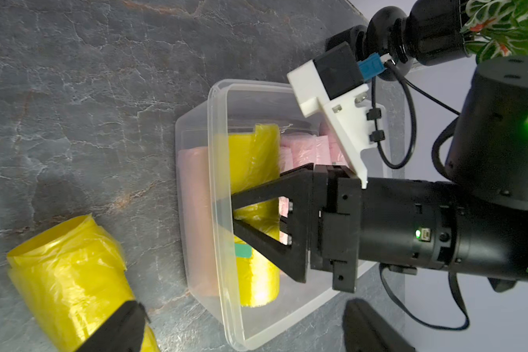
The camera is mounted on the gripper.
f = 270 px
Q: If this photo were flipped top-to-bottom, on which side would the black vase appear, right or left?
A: right
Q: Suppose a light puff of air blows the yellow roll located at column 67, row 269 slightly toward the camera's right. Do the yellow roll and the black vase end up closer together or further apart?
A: closer together
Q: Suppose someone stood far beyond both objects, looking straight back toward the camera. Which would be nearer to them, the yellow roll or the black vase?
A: the black vase
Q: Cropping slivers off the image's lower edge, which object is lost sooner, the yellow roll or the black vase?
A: the yellow roll
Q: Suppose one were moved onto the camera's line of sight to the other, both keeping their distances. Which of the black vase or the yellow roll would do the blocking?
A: the yellow roll
